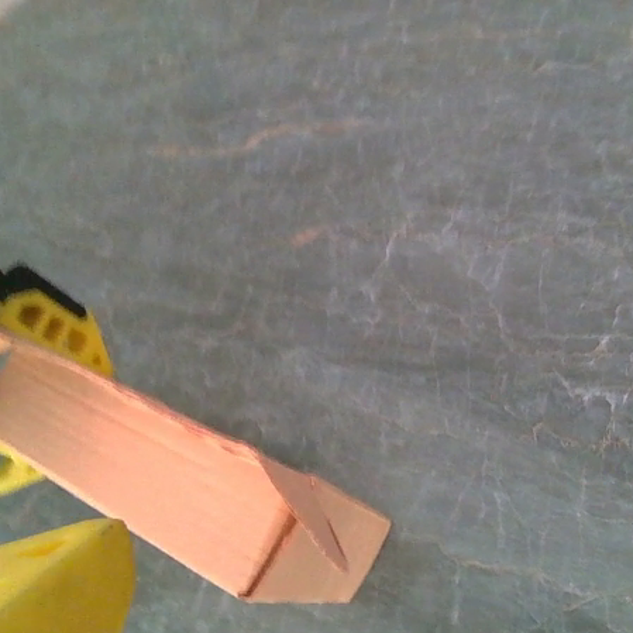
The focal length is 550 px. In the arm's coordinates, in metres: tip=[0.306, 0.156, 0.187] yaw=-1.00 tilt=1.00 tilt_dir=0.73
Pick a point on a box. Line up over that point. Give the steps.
Box: pixel (152, 472)
Spot straight below the gripper: (478, 609)
Error right in the picture ≈ -0.096 m
Error up in the picture ≈ 0.037 m
Picture right, in the arm's axes = (cos(yaw), sin(yaw)) = (cos(-1.00), sin(-1.00)) = (0.540, -0.841)
Picture up, in the arm's axes = (-sin(yaw), cos(yaw)) = (0.841, 0.540)
Move = error right × picture right + error up × picture up = -0.096 × (0.540, -0.841) + 0.037 × (0.841, 0.540) = (-0.021, 0.101) m
New position = tip + move = (0.306, 0.156) + (-0.021, 0.101) = (0.285, 0.257) m
Distance to move = √((-0.021)² + 0.101²) = 0.103 m
Lined up before the move (within 0.02 m)? 0.103 ≥ 0.02, so no
